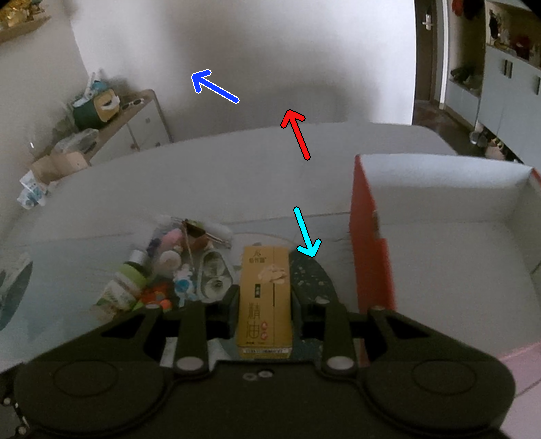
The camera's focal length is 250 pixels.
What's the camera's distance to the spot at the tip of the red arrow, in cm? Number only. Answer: 113.1
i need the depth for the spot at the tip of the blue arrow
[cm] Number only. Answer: 99.6
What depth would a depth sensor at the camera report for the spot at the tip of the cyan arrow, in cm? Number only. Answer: 30.0
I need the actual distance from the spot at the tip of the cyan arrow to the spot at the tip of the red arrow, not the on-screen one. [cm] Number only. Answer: 99.6
